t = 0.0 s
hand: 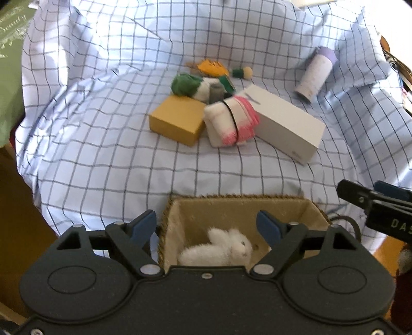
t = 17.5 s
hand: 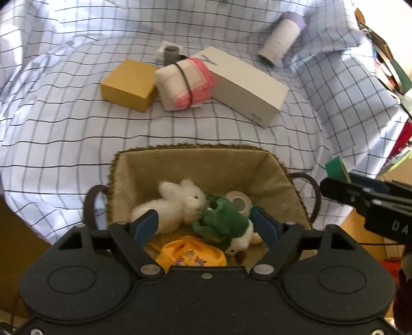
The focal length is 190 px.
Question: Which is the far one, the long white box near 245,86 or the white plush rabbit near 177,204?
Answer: the long white box

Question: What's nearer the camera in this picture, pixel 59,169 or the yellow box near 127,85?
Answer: pixel 59,169

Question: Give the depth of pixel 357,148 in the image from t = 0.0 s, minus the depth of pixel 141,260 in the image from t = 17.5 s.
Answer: 11.5in

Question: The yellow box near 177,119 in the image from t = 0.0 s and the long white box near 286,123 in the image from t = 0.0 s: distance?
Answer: 7.3in

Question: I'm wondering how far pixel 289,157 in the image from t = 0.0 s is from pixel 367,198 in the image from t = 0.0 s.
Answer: 8.7in

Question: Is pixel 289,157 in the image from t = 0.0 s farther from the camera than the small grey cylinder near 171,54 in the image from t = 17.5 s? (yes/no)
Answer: yes

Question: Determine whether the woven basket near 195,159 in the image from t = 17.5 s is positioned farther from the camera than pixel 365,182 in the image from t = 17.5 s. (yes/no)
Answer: yes

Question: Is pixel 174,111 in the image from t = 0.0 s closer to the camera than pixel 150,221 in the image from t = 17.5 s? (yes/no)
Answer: no

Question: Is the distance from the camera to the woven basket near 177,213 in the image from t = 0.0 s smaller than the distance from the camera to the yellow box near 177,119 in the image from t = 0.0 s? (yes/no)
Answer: yes

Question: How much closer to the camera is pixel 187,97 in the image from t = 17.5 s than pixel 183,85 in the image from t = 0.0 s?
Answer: 2.4in

